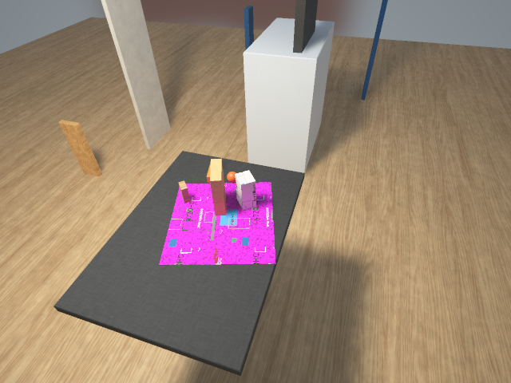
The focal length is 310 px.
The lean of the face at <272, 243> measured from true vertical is 88 deg.
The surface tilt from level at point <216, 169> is 0 deg.
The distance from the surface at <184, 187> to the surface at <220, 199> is 14 centimetres.
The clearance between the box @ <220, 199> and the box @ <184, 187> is 8 centimetres.
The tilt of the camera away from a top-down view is 47 deg.
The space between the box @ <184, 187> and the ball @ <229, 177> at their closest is 15 centimetres.
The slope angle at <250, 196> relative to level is 90 deg.
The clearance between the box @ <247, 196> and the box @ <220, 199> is 4 centimetres.
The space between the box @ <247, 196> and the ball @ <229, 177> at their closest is 7 centimetres.
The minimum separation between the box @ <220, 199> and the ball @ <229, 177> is 5 centimetres.
